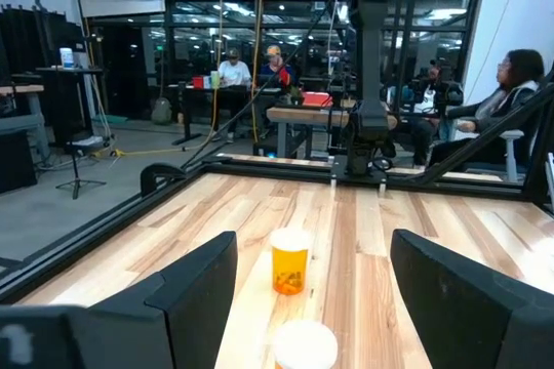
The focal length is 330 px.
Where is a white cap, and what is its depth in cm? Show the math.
Position in the image: (304, 343)
Opposite edges: (272, 344), (337, 344)
Apparent size = 337 - 272 = 65 px
Physical size ~ 4.5 cm
Distance from the camera = focal length * physical size / apparent size = 330 * 4.5 / 65 = 22.8 cm
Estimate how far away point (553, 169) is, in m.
0.64
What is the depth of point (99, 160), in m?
3.59
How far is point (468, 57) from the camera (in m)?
3.52
